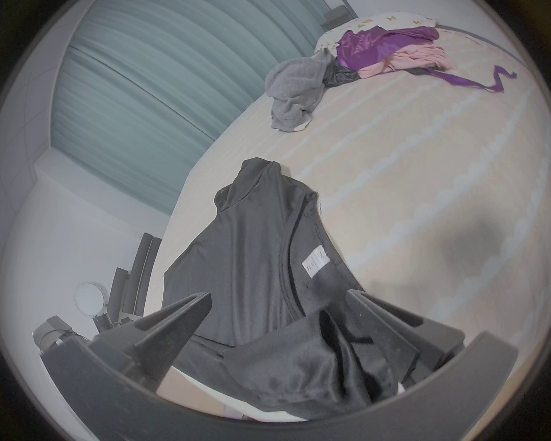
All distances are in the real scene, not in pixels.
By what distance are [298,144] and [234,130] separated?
70.3 centimetres

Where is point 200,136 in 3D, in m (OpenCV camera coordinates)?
(-0.798, -0.890, 1.357)

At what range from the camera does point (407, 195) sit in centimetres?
11.8

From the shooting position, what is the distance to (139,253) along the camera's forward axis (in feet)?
5.419

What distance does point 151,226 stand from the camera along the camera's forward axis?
1966 mm

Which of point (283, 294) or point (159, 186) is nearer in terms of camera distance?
point (283, 294)

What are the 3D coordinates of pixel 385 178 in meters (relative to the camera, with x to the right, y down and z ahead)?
(0.124, -0.047, 0.140)

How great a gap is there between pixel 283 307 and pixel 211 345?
16.2cm

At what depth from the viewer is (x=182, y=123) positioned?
1204 millimetres

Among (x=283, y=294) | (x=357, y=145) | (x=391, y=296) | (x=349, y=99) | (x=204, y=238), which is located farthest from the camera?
(x=204, y=238)

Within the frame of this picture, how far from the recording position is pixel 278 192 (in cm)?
22.8

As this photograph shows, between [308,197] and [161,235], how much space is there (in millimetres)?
2684

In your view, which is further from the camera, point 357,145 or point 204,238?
point 204,238

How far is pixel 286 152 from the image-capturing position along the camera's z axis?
0.289 meters

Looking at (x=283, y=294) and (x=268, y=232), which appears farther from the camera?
(x=268, y=232)

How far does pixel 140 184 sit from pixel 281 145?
7.994 ft

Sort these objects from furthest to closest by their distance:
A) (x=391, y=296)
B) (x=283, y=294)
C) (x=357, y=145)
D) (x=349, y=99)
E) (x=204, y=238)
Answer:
(x=204, y=238) → (x=349, y=99) → (x=357, y=145) → (x=283, y=294) → (x=391, y=296)

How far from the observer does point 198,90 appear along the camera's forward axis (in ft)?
3.245

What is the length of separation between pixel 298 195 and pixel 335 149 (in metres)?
0.095

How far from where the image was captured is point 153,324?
4.6 cm

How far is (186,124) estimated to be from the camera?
1.227m

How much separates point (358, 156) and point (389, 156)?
0.042m

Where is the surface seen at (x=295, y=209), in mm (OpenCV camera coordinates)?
(28, -16, 204)
